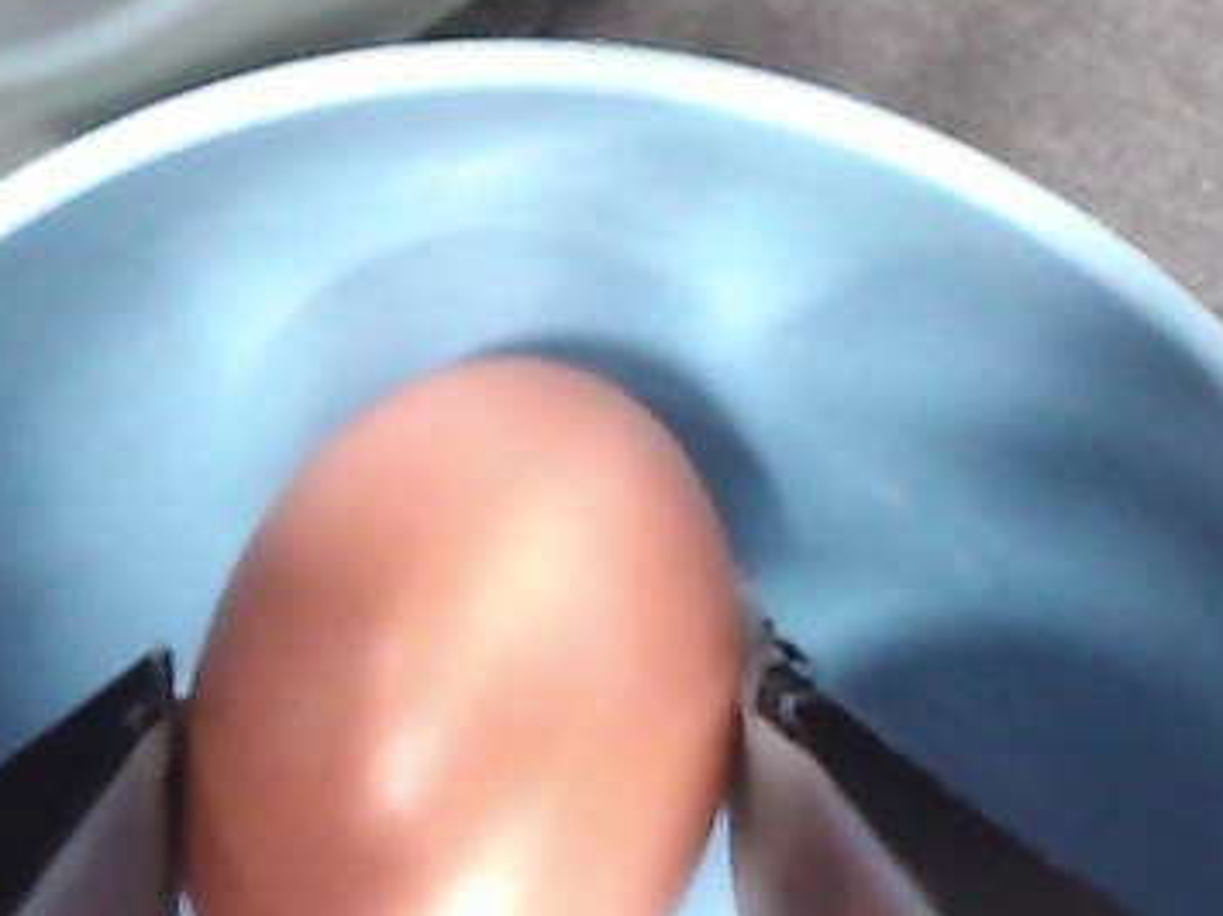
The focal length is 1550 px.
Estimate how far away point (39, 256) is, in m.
0.10
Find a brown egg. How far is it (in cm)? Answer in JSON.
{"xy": [466, 707], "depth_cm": 10.8}
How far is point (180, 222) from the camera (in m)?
0.10
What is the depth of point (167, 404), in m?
0.12
